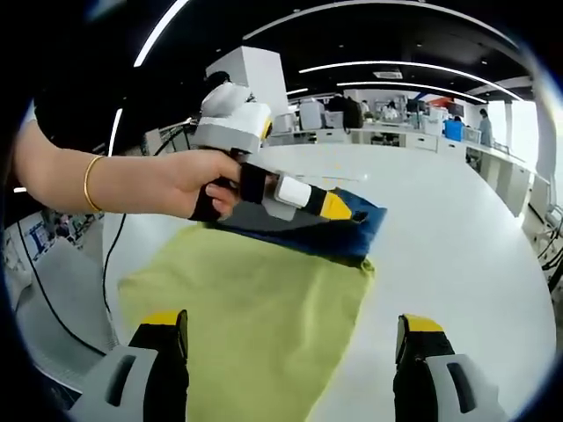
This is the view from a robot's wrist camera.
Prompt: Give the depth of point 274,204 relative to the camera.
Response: 180 millimeters

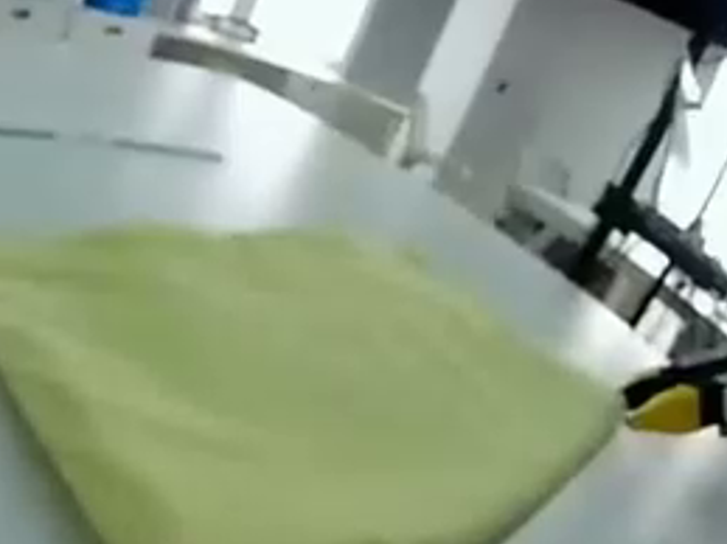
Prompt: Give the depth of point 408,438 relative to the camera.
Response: 231 millimeters

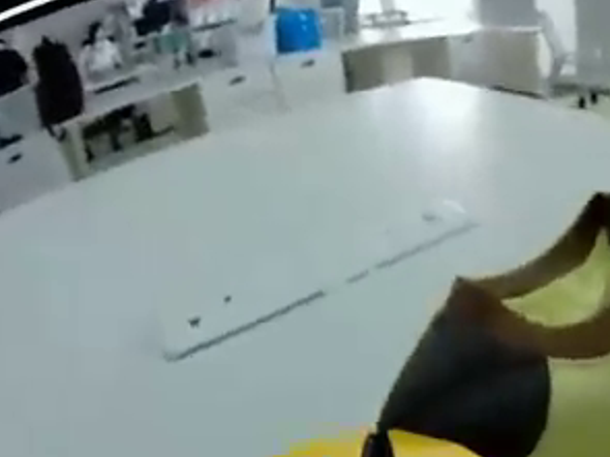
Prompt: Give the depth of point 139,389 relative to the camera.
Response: 267 millimeters

